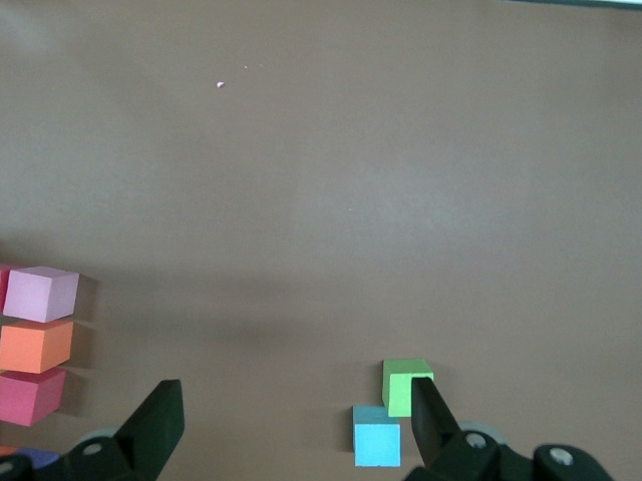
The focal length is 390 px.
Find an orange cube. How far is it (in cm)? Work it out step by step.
Location: (34, 348)
Edge pixels: (36, 322), (36, 373)
Size in the image = 373 - 322 = 51 px
True size ~ 6.9 cm
Distance from the camera = focal length * true size / size in the image = 390 * 6.9 / 51 = 52.8 cm
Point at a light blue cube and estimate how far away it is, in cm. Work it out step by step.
Location: (377, 431)
Edge pixels: (353, 436), (399, 436)
Size in the image = 399 - 353 = 46 px
True size ~ 6.2 cm
Distance from the camera = focal length * true size / size in the image = 390 * 6.2 / 46 = 52.6 cm
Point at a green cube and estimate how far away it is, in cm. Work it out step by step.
Location: (399, 371)
Edge pixels: (408, 359), (408, 416)
Size in the image = 416 - 359 = 57 px
True size ~ 7.7 cm
Distance from the camera = focal length * true size / size in the image = 390 * 7.7 / 57 = 52.7 cm
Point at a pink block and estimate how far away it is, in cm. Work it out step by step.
Location: (41, 293)
Edge pixels: (36, 321), (46, 267)
Size in the image = sqrt((46 - 36)**2 + (321 - 267)**2) = 55 px
True size ~ 7.9 cm
Distance from the camera = focal length * true size / size in the image = 390 * 7.9 / 55 = 56.0 cm
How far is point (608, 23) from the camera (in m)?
0.560
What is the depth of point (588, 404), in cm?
57.1
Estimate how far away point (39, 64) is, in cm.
57.8
